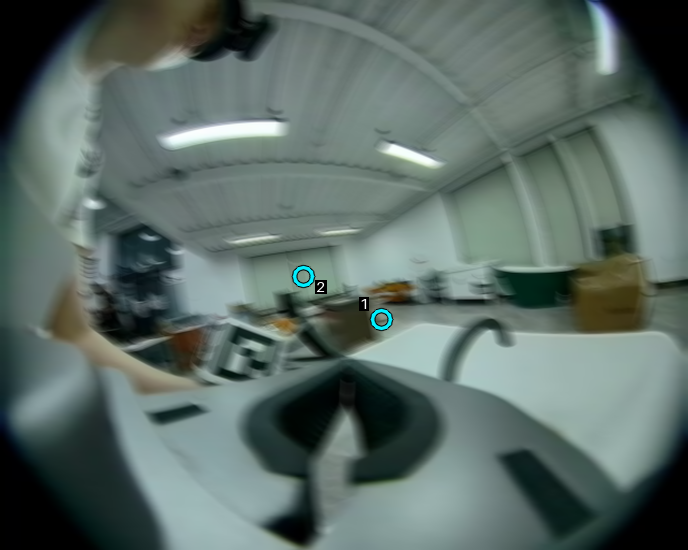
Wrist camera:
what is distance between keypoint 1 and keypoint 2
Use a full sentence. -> The vector from keypoint 1 to keypoint 2 has a length of 10.0ft.
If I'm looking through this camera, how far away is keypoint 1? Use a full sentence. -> Keypoint 1 sits 11.4ft from the camera.
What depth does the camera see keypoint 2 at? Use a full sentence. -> The camera is separated from keypoint 2 by 17.6ft.
